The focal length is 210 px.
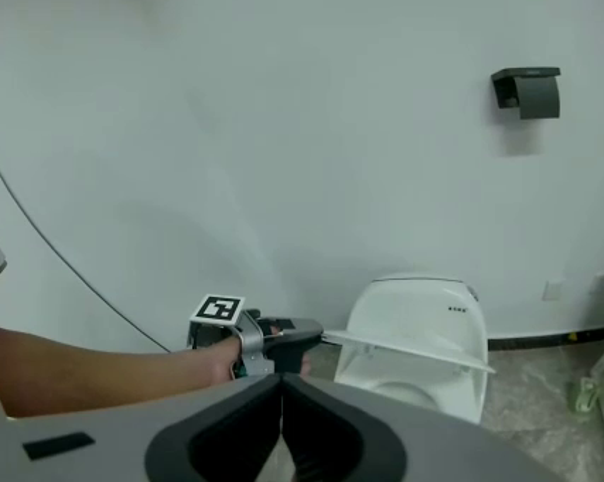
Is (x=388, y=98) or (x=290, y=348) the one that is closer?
(x=290, y=348)

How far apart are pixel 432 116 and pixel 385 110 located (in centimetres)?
13.8

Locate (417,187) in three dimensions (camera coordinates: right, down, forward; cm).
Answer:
(37.6, -18.0, 65.9)

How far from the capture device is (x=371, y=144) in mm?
663

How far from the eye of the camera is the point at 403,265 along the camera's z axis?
0.79 meters

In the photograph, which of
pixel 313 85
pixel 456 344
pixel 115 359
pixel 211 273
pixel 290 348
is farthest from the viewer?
pixel 211 273

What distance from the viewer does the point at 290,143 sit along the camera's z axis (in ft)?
2.49

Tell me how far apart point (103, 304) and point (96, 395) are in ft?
1.42

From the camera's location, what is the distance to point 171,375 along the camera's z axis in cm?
17.9

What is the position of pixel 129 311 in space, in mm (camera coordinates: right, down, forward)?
(-489, 189, 472)

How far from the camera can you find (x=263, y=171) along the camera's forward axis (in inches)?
33.44

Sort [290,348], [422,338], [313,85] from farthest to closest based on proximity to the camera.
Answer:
1. [313,85]
2. [422,338]
3. [290,348]

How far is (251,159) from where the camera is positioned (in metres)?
0.84

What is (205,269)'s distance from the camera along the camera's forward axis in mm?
735

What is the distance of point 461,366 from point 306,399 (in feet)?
1.93

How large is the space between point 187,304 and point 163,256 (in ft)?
0.60

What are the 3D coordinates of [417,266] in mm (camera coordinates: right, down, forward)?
(444, 88, 769)

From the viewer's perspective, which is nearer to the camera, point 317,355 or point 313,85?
point 313,85

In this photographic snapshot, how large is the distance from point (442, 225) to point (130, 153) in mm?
1048

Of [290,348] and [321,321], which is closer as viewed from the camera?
[290,348]

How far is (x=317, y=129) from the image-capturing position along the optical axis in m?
0.70

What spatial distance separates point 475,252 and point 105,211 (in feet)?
3.89

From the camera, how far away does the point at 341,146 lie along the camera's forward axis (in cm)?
69.9
